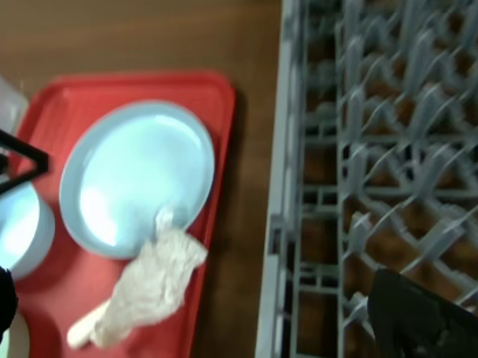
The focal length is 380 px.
my fingertips and the grey dishwasher rack near [427, 113], less than 0.7 meters apart? Write 1 for yes and 0 for no.
=> 1
